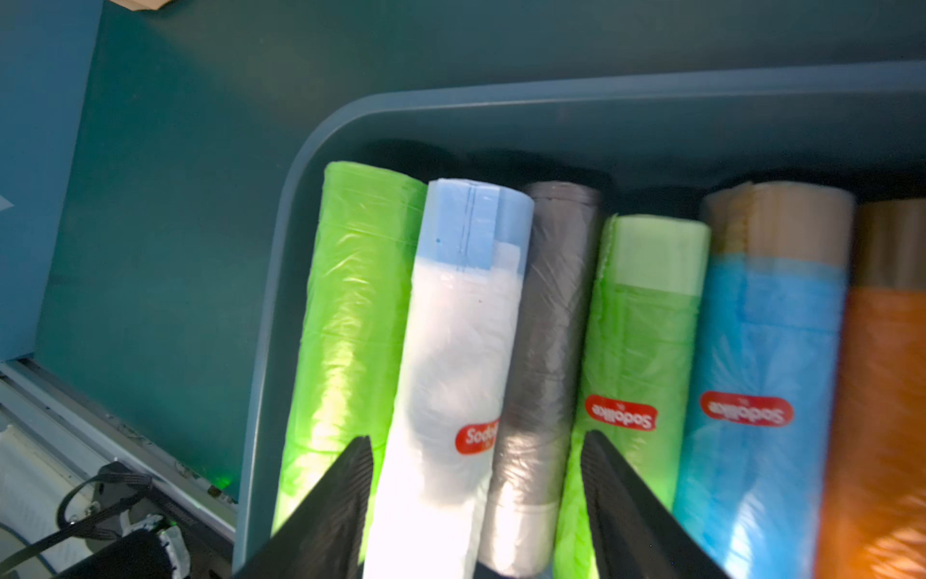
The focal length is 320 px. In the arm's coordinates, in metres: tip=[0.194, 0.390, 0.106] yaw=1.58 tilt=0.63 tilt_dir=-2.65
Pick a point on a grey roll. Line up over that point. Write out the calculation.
Grey roll: at (546, 351)
Spot straight below the gripper: (495, 436)
Offset right in the picture ~ 0.016 m
Offset up in the picture ~ 0.026 m
Picture right, in the arm's axes = (cos(yaw), sin(yaw)) = (cos(1.58), sin(1.58)) = (-0.009, 1.000)
Picture up, in the arm's axes = (-sin(yaw), cos(yaw)) = (-1.000, -0.009)
Move = offset right * picture right + offset up * picture up = 0.016 * (-0.009, 1.000) + 0.026 * (-1.000, -0.009) = (-0.026, 0.016) m
Target = tip + move = (0.194, 0.390) + (-0.026, 0.016) = (0.168, 0.406) m
Length of the move = sqrt((-0.026)**2 + 0.016**2) = 0.031 m
Lined up already (within 0.02 m)? 0.031 >= 0.02, so no
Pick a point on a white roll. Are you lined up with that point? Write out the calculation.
White roll: at (452, 360)
Spot straight below the gripper: (495, 436)
Offset right in the picture ~ -0.013 m
Offset up in the picture ~ 0.025 m
Picture right, in the arm's axes = (cos(yaw), sin(yaw)) = (cos(1.58), sin(1.58)) = (-0.009, 1.000)
Picture up, in the arm's axes = (-sin(yaw), cos(yaw)) = (-1.000, -0.009)
Move = offset right * picture right + offset up * picture up = -0.013 * (-0.009, 1.000) + 0.025 * (-1.000, -0.009) = (-0.025, -0.013) m
Target = tip + move = (0.194, 0.390) + (-0.025, -0.013) = (0.169, 0.377) m
Length of the move = sqrt((-0.025)**2 + (-0.013)**2) = 0.028 m
Lined up (within 0.02 m)? 0.028 >= 0.02, so no
